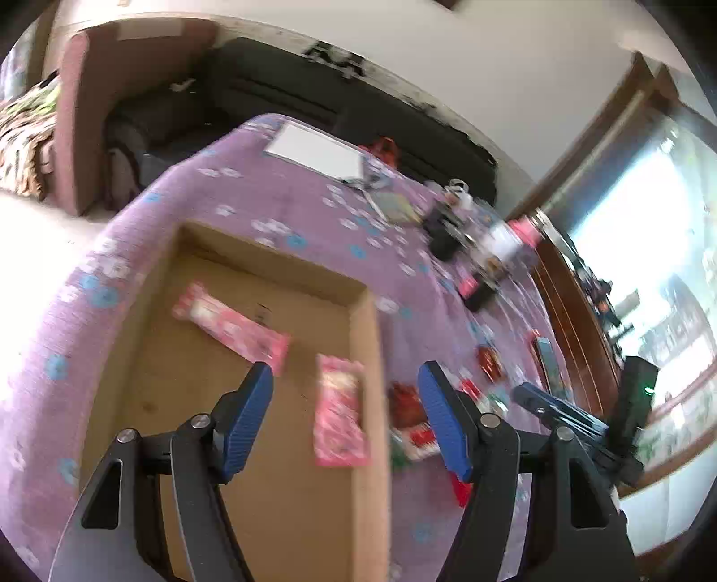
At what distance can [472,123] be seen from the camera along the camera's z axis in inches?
53.06

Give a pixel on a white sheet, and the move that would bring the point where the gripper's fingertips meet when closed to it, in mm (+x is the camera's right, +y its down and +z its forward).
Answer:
(313, 150), offset (-63, -323, 367)

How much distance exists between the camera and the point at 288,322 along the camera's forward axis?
0.254 m

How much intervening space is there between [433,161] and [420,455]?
1.532 m

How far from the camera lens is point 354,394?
225 millimetres

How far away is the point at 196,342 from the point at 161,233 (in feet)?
0.403

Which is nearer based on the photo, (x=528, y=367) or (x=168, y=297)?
(x=168, y=297)

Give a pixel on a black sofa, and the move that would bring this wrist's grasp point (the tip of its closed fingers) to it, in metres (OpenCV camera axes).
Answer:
(313, 107), offset (-0.159, -0.976, 1.030)

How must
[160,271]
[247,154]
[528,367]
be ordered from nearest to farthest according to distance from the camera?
[160,271] → [247,154] → [528,367]

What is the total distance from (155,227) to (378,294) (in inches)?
10.59

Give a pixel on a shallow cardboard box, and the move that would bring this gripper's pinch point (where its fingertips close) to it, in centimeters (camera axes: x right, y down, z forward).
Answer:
[367,358], offset (2.1, 2.4, 11.8)

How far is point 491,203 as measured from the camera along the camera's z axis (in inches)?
60.47

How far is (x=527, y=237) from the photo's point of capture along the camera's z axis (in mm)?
565

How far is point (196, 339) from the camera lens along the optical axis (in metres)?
0.197

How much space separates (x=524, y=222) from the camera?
575 millimetres

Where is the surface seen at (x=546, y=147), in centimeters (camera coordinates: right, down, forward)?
(140.5, -102.6, 134.5)

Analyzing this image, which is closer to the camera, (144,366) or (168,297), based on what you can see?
(144,366)

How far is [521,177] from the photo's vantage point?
1547 millimetres

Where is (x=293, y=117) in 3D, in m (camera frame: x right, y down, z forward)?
(-0.263, -0.900, 1.180)

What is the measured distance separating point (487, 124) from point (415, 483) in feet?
6.150
